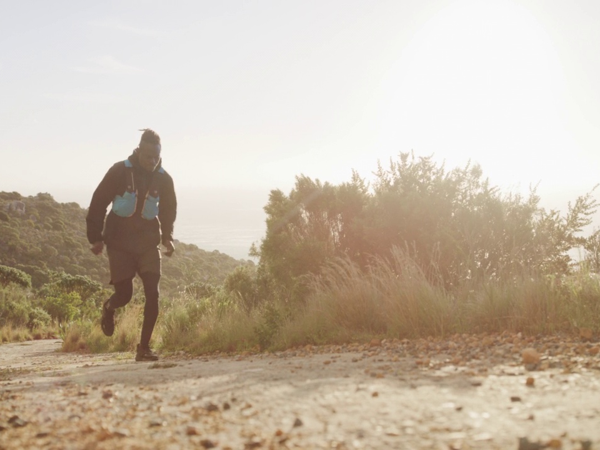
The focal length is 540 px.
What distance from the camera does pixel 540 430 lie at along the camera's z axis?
87.8 inches

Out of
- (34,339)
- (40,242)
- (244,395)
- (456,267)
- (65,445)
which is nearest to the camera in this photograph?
(65,445)

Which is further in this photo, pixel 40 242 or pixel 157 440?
pixel 40 242

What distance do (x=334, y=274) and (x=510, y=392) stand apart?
5.38m

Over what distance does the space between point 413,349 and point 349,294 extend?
6.52 ft

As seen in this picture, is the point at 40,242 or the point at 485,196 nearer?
the point at 485,196

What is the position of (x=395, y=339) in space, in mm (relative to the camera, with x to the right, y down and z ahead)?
(963, 1158, 5577)

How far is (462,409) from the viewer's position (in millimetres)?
2562

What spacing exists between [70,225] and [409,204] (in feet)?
131

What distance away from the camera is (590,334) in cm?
464

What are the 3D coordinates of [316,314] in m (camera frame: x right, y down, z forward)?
(0.20, 1.10, 6.77)

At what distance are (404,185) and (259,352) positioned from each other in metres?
4.85

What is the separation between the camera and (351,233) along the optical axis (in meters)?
9.77

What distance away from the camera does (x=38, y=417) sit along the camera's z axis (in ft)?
8.70

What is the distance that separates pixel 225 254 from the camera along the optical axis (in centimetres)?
4993

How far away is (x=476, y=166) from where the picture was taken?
9.91 meters

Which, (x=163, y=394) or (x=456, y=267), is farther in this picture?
(x=456, y=267)

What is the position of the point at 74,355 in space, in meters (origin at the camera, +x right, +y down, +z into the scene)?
(-4.14, 2.40, 9.80)

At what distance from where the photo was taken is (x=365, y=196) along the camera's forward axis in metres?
10.4

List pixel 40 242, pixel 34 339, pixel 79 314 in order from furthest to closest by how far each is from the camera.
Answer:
1. pixel 40 242
2. pixel 79 314
3. pixel 34 339

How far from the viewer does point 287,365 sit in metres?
4.32

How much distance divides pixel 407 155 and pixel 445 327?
537 cm

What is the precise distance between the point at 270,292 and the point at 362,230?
7.42 ft
